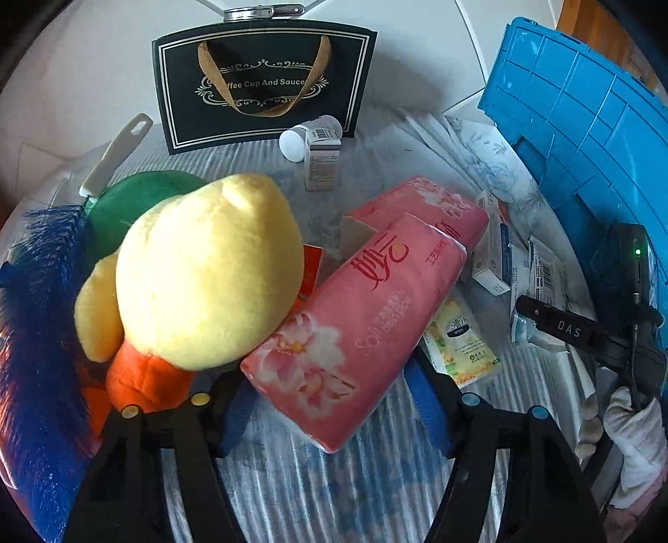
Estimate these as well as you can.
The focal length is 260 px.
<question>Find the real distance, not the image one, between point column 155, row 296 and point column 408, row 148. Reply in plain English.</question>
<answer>It comes to 398 millimeters.</answer>
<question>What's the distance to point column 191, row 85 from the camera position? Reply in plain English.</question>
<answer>Looks like 203 millimeters.</answer>
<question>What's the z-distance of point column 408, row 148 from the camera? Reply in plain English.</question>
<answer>353 millimeters.</answer>
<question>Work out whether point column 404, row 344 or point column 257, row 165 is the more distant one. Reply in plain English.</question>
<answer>Point column 257, row 165 lies farther out.</answer>
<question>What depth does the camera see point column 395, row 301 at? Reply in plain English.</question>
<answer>Somewhere near 104 millimeters.</answer>
